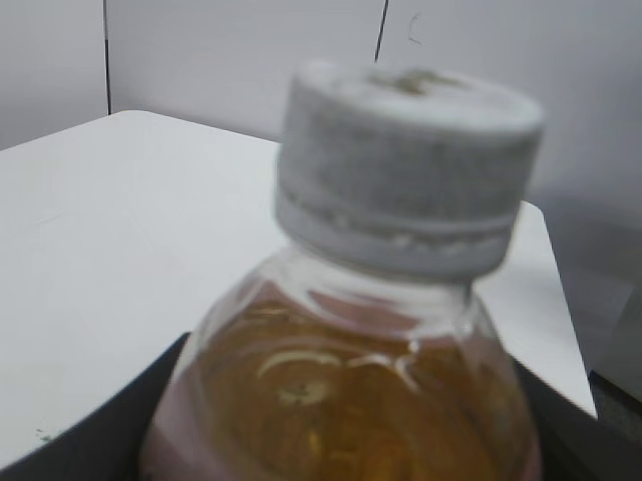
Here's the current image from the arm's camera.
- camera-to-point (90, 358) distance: 29 cm
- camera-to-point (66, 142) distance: 56 cm
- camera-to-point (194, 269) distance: 38 cm
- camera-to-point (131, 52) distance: 67 cm
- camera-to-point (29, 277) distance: 35 cm
